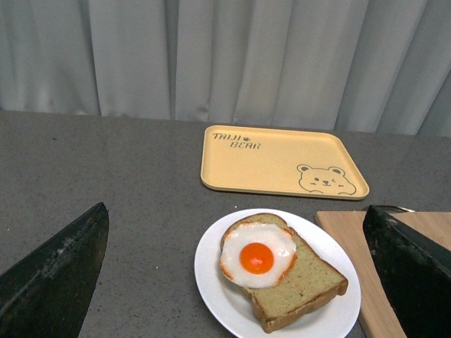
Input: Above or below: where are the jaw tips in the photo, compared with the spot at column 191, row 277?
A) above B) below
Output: A
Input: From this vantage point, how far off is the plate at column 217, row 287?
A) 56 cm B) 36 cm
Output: B
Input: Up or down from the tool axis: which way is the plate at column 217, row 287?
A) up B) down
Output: B
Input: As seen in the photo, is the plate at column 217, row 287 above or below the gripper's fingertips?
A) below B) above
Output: A
